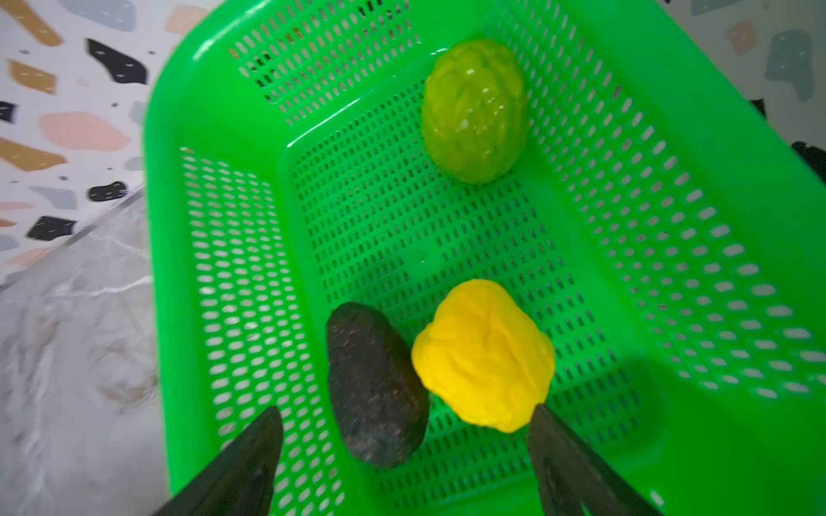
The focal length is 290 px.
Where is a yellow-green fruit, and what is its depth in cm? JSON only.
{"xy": [473, 112], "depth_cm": 15.8}
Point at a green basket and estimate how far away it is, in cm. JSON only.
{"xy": [224, 268], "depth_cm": 18.7}
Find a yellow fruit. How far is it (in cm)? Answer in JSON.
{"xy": [483, 357], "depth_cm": 13.2}
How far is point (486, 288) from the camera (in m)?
0.145
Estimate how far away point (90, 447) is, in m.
0.284
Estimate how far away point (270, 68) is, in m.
0.221
